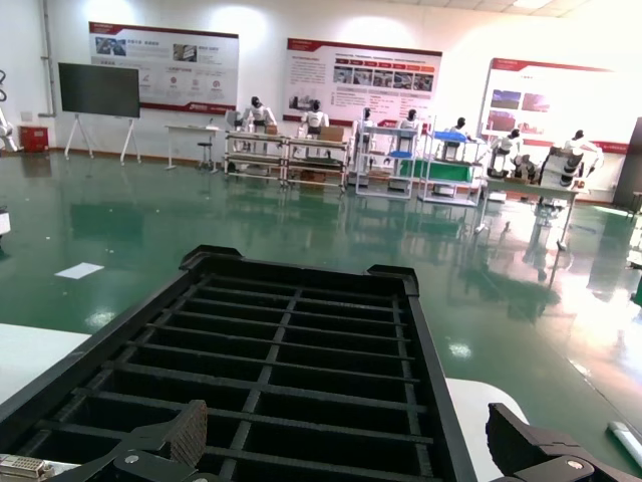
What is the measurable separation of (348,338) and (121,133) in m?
7.475

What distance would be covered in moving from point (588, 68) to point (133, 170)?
25.317 feet

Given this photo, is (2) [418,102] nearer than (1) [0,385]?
No

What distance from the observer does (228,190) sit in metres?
5.576

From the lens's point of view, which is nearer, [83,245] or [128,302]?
[128,302]

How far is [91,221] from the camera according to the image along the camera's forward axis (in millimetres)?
3630

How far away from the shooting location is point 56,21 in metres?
6.279

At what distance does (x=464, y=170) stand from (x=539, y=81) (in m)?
2.031

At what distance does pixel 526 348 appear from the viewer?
2245 millimetres

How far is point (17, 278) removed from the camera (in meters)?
2.383

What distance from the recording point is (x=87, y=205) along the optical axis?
412.8 centimetres

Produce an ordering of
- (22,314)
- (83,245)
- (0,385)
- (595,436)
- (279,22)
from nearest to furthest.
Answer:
1. (0,385)
2. (595,436)
3. (22,314)
4. (83,245)
5. (279,22)

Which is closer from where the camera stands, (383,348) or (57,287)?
(383,348)

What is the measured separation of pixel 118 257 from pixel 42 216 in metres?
1.357

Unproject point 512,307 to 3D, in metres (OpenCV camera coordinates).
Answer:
(1.338, 0.454, 2.769)

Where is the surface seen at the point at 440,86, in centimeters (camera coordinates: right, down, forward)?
(199.9, -266.1, 664.2)

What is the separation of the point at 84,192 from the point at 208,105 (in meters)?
2.865

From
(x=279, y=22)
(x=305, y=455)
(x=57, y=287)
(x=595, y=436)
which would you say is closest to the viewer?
(x=305, y=455)

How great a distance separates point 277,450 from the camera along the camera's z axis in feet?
1.013

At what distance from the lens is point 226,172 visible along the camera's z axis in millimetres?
6670

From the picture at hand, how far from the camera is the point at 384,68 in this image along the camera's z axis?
6.596 m

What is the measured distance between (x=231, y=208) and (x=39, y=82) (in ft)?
14.940

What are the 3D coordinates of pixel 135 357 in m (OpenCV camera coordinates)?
(-0.184, 0.112, 0.384)
